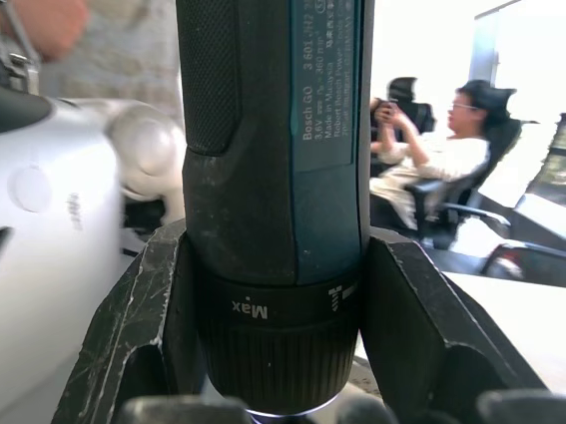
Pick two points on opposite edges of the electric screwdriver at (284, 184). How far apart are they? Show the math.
Physical size ≈ 3.5 cm
Edge pixels: (184, 184), (367, 184)
Size in pixels = 367 − 184 = 183 px
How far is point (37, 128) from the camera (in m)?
0.18
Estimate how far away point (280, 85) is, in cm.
6.2
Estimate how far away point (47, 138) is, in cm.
17.8
